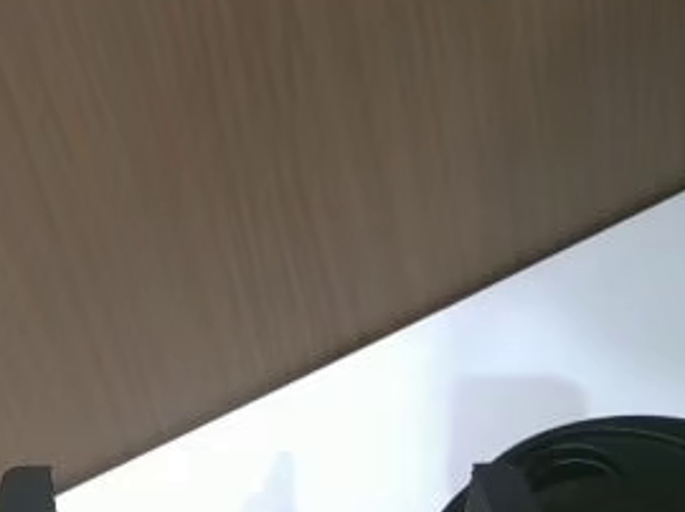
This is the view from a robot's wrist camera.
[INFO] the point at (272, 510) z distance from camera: 37.8 cm
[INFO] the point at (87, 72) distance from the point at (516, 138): 21.2 cm
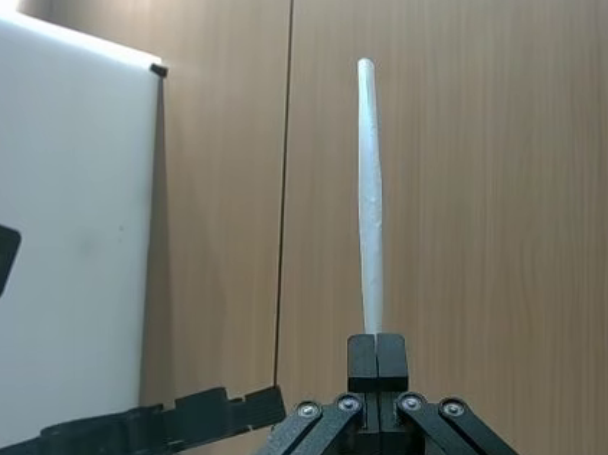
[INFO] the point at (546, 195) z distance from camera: 46.9 cm
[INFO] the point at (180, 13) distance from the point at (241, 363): 59.9 cm
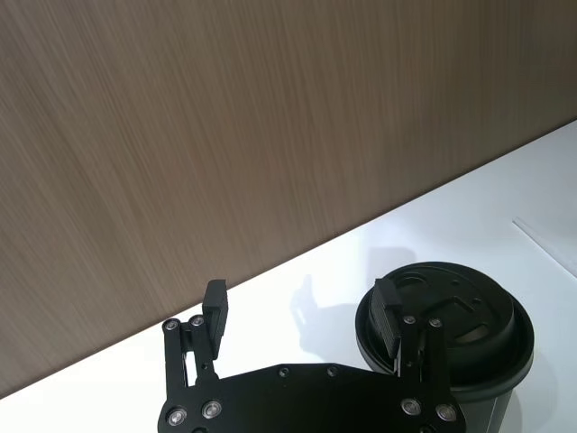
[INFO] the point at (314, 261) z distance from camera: 43.2 cm
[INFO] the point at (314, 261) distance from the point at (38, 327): 29.7 cm
